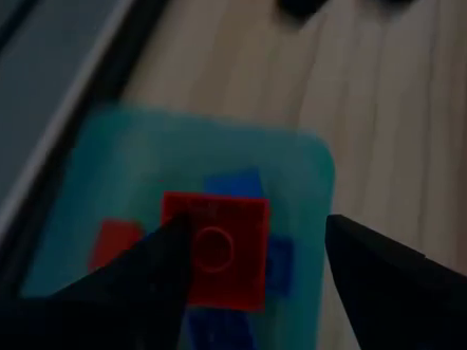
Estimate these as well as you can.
Which way is the red block near (229, 218) from the gripper, left or right?
Answer: Confirmed: left.
